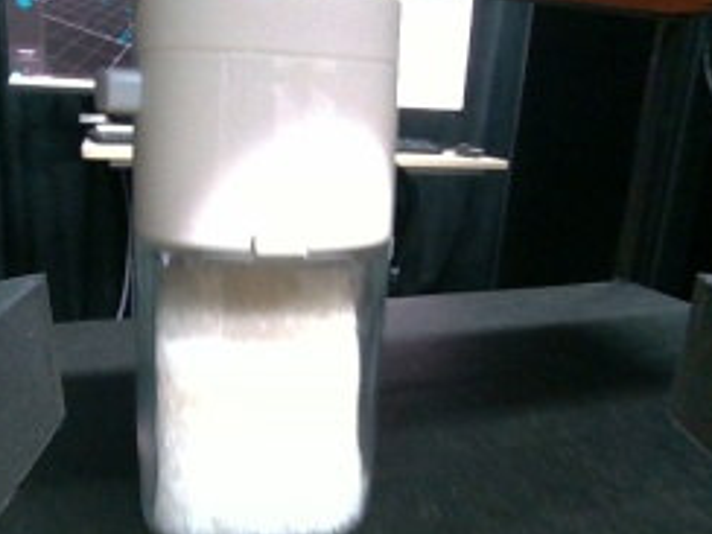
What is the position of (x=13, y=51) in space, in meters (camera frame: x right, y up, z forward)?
(-0.912, 0.575, 1.599)

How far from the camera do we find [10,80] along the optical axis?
1.59m

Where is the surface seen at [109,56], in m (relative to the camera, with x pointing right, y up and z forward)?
(-0.691, 0.589, 1.710)

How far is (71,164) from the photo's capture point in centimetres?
186.1

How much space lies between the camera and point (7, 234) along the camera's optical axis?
1.84 metres

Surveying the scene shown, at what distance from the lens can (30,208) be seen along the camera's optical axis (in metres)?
1.85

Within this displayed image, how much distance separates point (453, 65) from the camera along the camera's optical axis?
2038 millimetres

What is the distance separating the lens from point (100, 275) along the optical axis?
1.99 meters

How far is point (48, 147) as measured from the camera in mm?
1818

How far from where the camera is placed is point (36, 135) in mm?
1796
